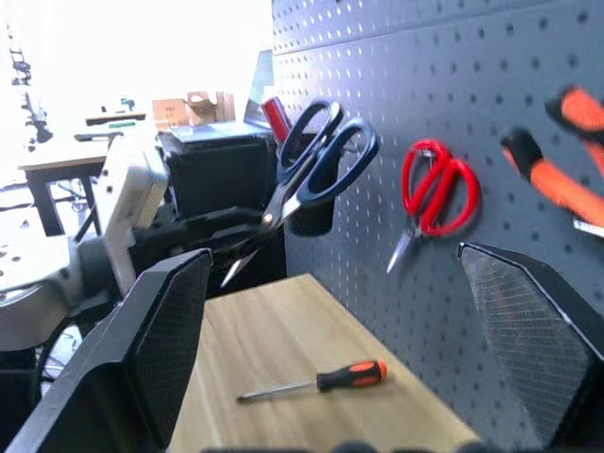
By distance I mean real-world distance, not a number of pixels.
The Euclidean distance from the point at (505, 71) to the point at (356, 431) measures 35.8 cm.
The Euclidean distance from the point at (291, 431) to the point at (496, 334) measures 35.1 cm.
The Euclidean distance from the point at (190, 405) to the point at (217, 236) measures 25.7 cm.
